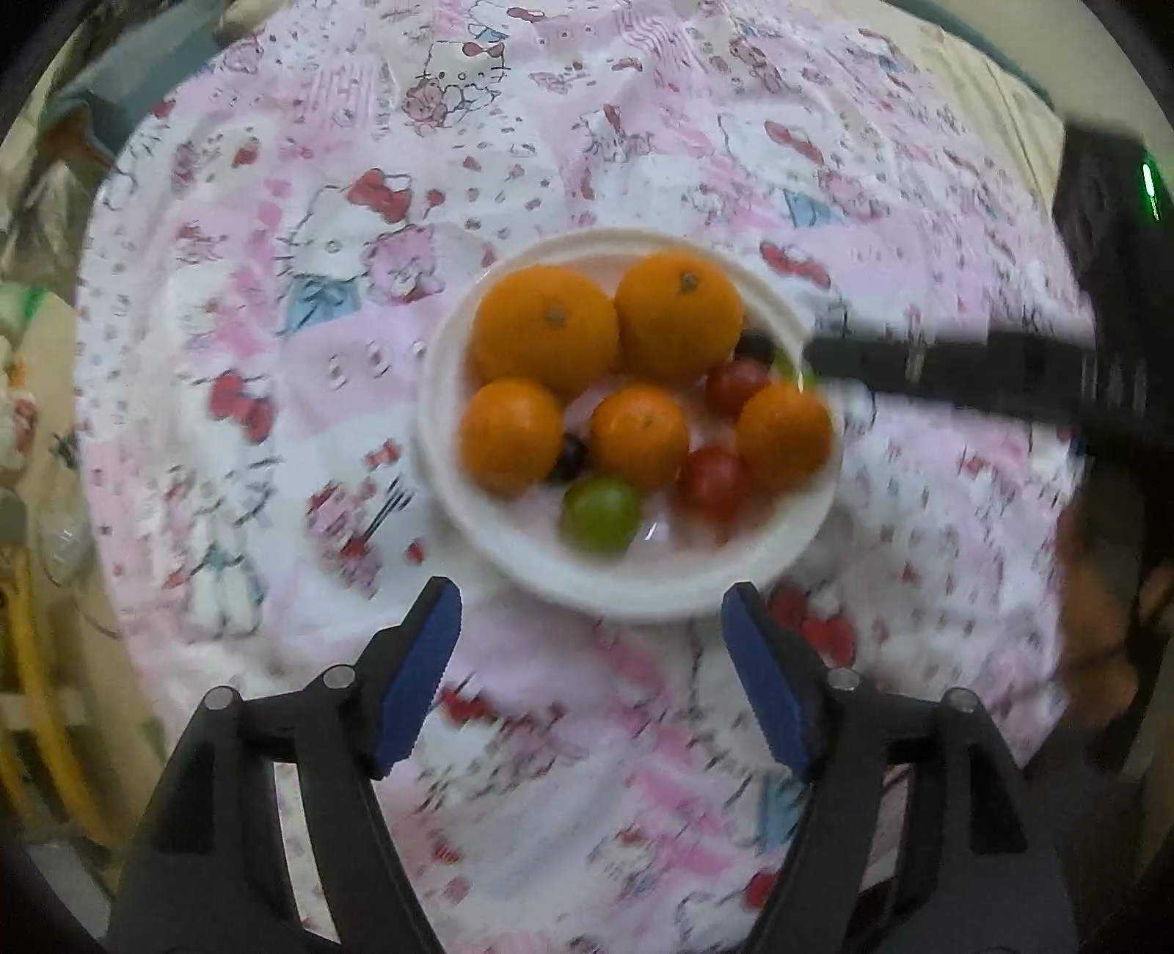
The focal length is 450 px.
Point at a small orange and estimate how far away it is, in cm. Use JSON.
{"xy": [637, 442], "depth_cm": 17.8}
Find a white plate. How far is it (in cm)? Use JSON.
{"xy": [682, 584], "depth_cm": 17.3}
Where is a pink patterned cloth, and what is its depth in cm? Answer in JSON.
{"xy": [287, 230], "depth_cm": 21.4}
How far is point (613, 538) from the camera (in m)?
0.182
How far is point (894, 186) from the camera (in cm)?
24.9
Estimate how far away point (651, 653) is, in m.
0.189
